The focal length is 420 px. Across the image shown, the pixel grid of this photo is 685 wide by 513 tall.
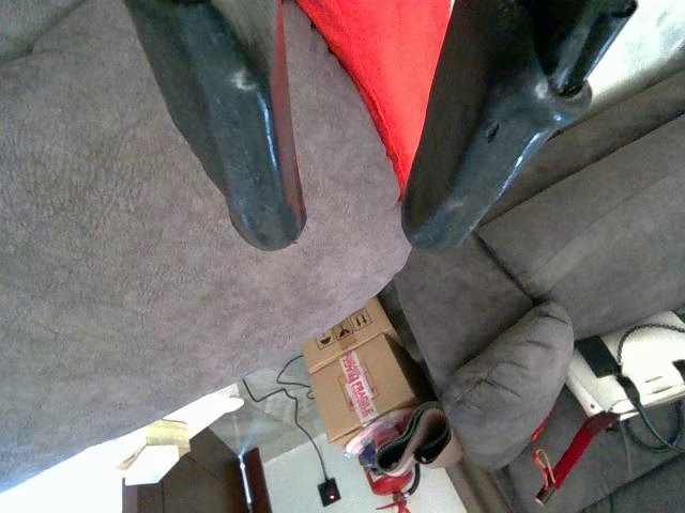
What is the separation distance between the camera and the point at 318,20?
24.1cm

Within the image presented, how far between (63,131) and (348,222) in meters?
0.17

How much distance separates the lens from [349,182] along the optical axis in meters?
0.27

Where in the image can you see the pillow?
[375,75]

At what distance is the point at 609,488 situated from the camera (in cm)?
105.2

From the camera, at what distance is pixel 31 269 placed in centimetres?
23.6

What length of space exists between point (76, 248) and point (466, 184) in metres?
0.24

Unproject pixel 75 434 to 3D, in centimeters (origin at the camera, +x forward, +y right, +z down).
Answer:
(32.4, -20.8, 13.9)

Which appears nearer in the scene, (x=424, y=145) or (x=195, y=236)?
(x=424, y=145)

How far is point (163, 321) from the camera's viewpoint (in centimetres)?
26.8

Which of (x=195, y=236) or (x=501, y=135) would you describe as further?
(x=195, y=236)

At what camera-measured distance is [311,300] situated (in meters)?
0.31

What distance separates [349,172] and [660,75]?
1.22m

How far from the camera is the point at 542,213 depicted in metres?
0.87

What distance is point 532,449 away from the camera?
99.3 cm

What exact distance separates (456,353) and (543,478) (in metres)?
0.49

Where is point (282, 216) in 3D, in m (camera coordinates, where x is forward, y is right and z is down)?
(0.081, -0.012, -0.007)

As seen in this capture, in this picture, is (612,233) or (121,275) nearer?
(121,275)
